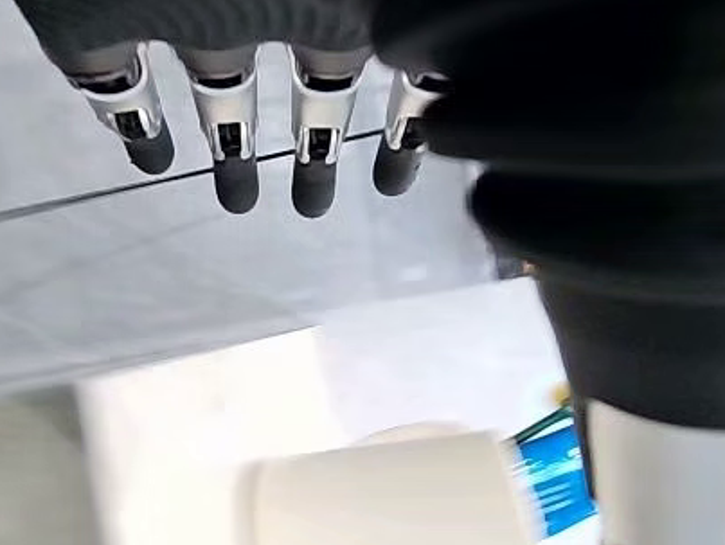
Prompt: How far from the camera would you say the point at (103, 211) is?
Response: approx. 65.2 cm

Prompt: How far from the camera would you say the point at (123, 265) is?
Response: approx. 65.0 cm

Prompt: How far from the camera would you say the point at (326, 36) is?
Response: approx. 7.8 cm

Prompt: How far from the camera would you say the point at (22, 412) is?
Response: approx. 19.2 cm

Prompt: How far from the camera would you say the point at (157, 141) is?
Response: approx. 15.5 cm

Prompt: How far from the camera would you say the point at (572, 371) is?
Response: approx. 9.2 cm

